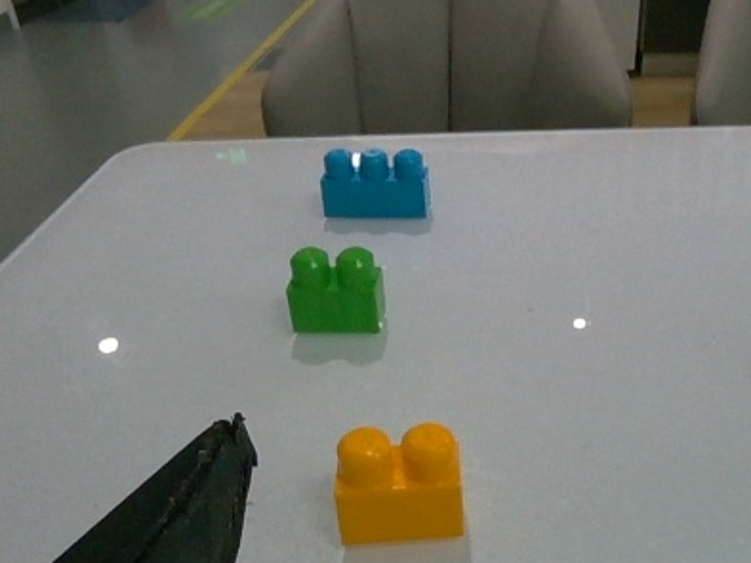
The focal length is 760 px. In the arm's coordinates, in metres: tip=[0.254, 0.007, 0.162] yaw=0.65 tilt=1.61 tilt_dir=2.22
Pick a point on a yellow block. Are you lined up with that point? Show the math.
Yellow block: at (401, 483)
Spot straight below the gripper: below the picture
Error right in the picture ≈ -0.036 m
Error up in the picture ≈ 0.198 m
Picture right, in the arm's axes = (cos(yaw), sin(yaw)) = (cos(0.65), sin(0.65)) = (0.796, 0.605)
Picture up, in the arm's axes = (-sin(yaw), cos(yaw)) = (-0.605, 0.796)
Move = error right × picture right + error up × picture up = -0.036 × (0.796, 0.605) + 0.198 × (-0.605, 0.796) = (-0.148, 0.136) m
Goal = tip + move = (0.254, 0.007) + (-0.148, 0.136) = (0.106, 0.143) m
Distance to move = √((-0.148)² + 0.136²) = 0.201 m
Lined up (within 0.02 m)? 0.201 ≥ 0.02, so no
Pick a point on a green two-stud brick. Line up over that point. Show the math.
Green two-stud brick: at (336, 294)
Spot straight below the gripper: below the picture
Error right in the picture ≈ -0.093 m
Error up in the picture ≈ 0.378 m
Picture right, in the arm's axes = (cos(yaw), sin(yaw)) = (cos(0.65), sin(0.65)) = (0.796, 0.605)
Picture up, in the arm's axes = (-sin(yaw), cos(yaw)) = (-0.605, 0.796)
Move = error right × picture right + error up × picture up = -0.093 × (0.796, 0.605) + 0.378 × (-0.605, 0.796) = (-0.303, 0.245) m
Goal = tip + move = (0.254, 0.007) + (-0.303, 0.245) = (-0.049, 0.252) m
Distance to move = √((-0.303)² + 0.245²) = 0.390 m
Lined up already (within 0.02 m)? 0.390 ≥ 0.02, so no
